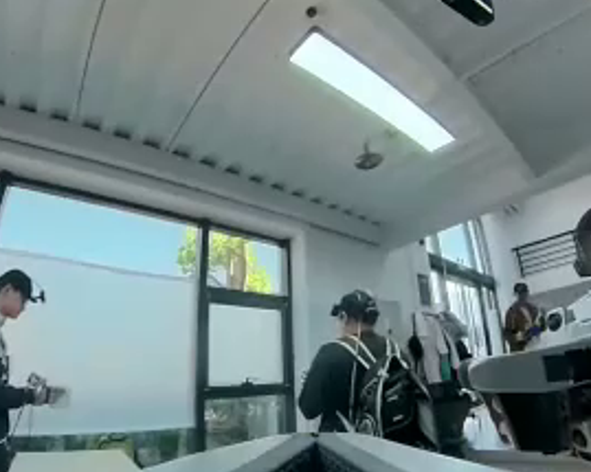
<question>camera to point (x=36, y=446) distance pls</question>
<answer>1.65 metres</answer>
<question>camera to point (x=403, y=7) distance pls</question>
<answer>1.53 metres</answer>
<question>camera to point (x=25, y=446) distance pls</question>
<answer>1.61 metres</answer>
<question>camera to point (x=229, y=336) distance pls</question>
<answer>2.80 metres</answer>
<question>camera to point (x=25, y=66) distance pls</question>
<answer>1.63 metres</answer>
